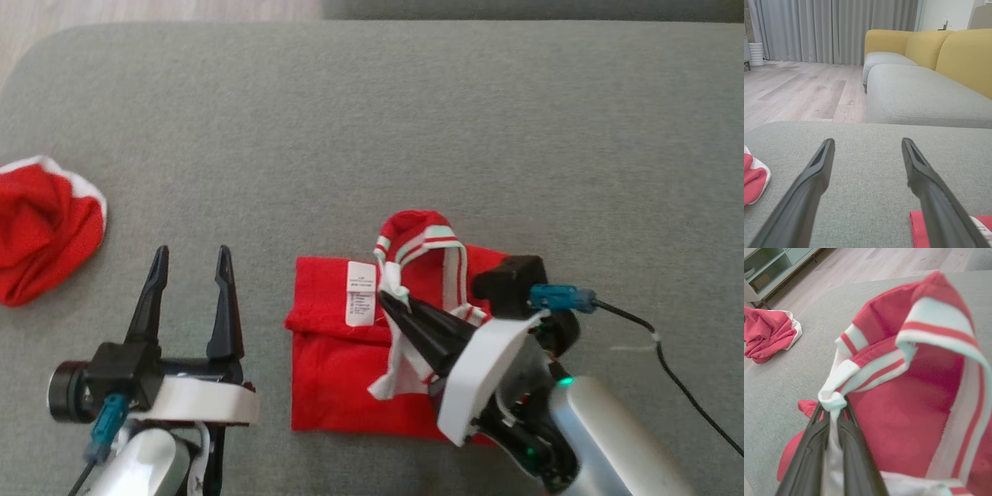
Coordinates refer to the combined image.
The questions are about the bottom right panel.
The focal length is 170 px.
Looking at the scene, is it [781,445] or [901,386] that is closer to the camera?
[901,386]

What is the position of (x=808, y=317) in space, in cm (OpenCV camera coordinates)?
(-15.3, -14.1, 42.8)

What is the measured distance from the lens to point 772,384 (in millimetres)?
297

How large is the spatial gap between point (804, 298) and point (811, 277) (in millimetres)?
492

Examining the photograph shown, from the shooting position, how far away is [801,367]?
29.3 cm

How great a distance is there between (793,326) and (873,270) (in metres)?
1.247

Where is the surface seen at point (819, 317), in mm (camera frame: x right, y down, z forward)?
(-113, -128, 396)

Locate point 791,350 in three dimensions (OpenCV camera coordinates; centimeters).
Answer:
(-16.2, -4.7, 34.4)

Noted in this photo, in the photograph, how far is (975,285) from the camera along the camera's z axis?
11.27 inches

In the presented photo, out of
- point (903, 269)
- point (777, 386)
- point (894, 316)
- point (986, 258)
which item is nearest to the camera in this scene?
point (894, 316)

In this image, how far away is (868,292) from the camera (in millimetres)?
395

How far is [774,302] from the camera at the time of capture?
1.853 metres

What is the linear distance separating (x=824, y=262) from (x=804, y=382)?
227.4cm

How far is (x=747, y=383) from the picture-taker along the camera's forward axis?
1.127ft

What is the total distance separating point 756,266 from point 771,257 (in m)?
0.207

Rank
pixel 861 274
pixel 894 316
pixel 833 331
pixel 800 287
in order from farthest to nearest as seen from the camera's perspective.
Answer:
pixel 800 287 → pixel 861 274 → pixel 833 331 → pixel 894 316

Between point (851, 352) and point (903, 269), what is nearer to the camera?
point (851, 352)

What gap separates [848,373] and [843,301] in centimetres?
36.6

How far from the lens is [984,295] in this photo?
0.862 feet

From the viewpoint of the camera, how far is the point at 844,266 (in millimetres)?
1724

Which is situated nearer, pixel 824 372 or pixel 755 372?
pixel 824 372

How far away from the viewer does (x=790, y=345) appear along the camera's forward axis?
35.0 cm

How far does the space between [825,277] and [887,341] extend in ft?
6.340
